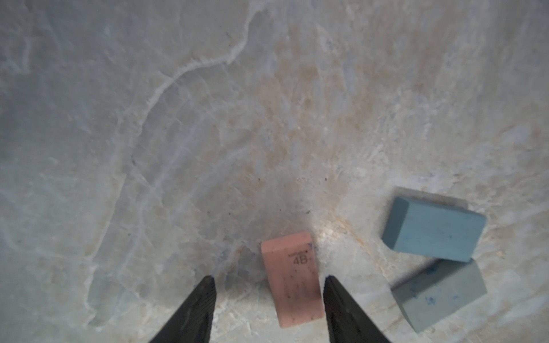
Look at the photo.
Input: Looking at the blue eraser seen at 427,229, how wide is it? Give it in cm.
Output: 2.6
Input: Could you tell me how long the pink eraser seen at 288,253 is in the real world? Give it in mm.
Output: 45
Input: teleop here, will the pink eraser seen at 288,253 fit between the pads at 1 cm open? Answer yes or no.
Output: no
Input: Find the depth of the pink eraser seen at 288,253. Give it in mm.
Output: 91
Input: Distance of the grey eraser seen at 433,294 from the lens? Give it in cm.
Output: 10.3
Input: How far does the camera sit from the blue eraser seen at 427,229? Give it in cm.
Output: 9.3
